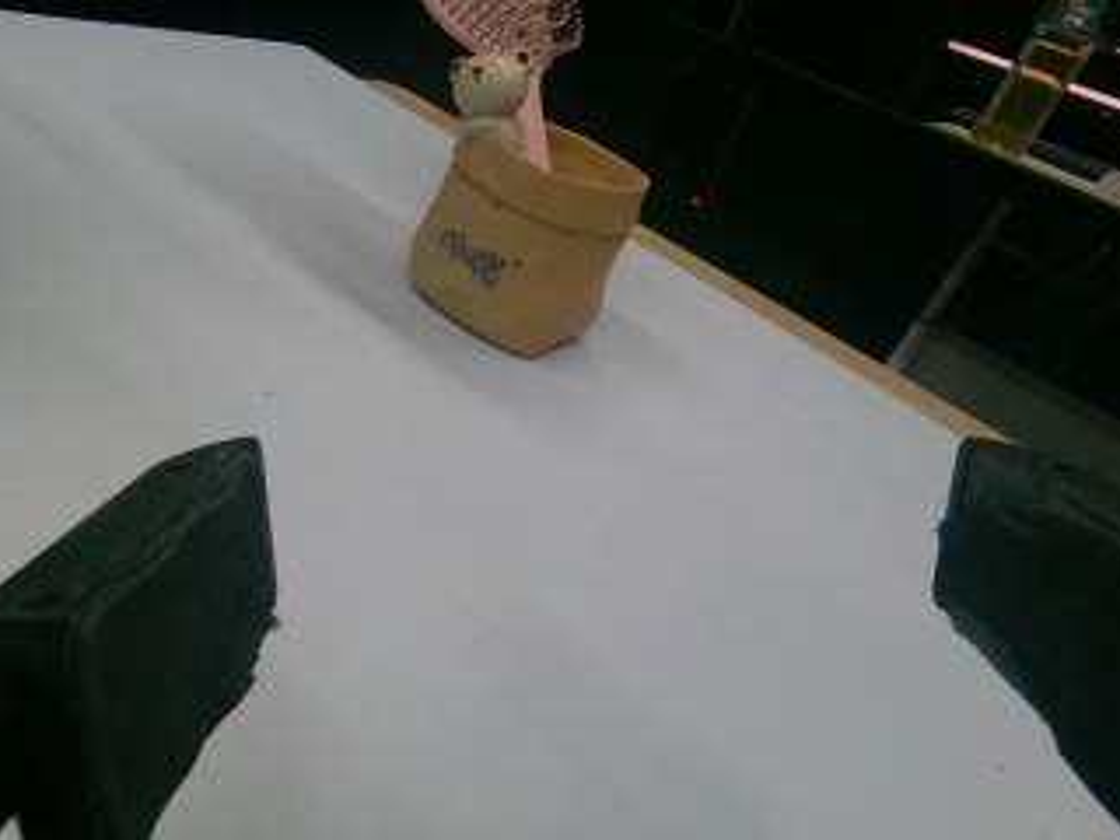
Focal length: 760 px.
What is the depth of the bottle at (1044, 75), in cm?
103.1
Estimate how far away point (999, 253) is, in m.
1.529
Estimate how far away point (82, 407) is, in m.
0.214
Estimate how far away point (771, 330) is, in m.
0.435
